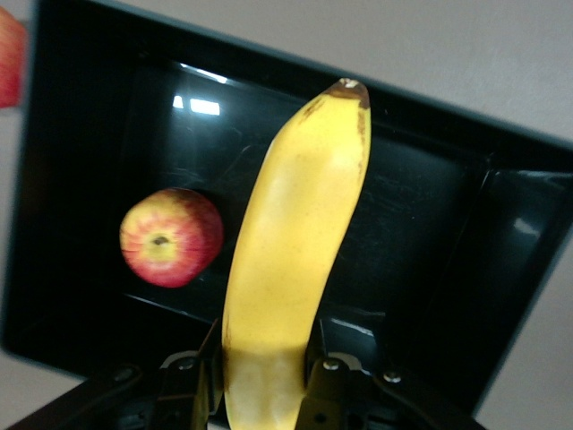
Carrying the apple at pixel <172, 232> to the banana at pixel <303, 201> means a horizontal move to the right in the frame.
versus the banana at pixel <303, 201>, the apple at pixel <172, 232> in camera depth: farther
